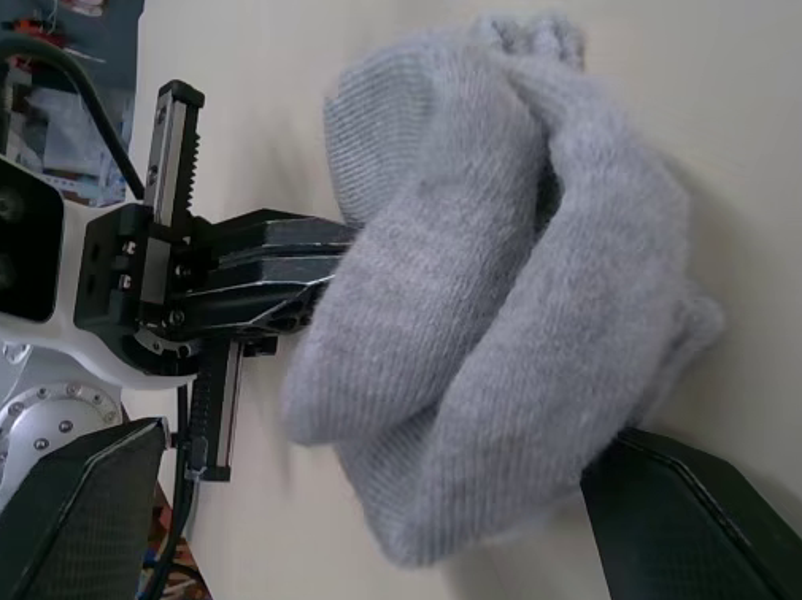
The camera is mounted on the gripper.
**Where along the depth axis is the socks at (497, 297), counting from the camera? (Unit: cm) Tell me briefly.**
Measured from the camera, the socks at (497, 297) is 7.7 centimeters away.

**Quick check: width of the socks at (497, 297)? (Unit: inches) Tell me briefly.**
The physical width of the socks at (497, 297) comes out to 2.3 inches.

